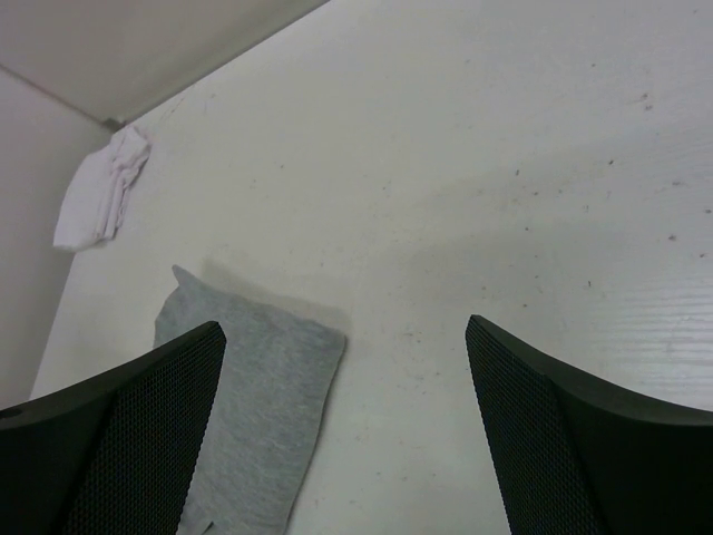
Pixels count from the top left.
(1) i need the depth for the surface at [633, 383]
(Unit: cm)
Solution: Roughly 20.6 cm.
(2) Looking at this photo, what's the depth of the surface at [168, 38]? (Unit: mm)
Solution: 586 mm from the camera.
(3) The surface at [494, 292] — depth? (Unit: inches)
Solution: The depth is 10.3 in.
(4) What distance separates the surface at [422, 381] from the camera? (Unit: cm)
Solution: It's 27.0 cm away.
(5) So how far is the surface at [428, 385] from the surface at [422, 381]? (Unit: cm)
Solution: That's roughly 0.4 cm.
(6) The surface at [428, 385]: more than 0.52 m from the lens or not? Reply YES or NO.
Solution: NO
